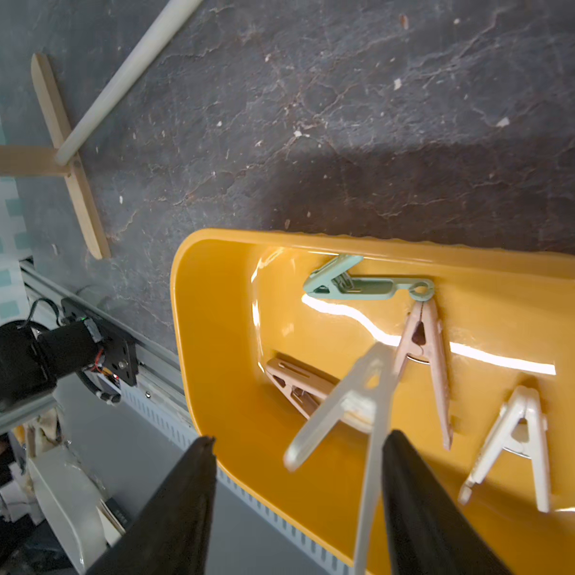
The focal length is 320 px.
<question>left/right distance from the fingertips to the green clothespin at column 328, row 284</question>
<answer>1.9 cm right.</answer>
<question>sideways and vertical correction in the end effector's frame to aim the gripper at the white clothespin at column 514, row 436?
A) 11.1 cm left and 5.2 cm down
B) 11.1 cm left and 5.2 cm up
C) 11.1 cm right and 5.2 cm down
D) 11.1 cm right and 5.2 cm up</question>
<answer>C</answer>
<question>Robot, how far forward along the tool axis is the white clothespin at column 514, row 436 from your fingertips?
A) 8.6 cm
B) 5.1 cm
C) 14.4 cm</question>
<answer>B</answer>
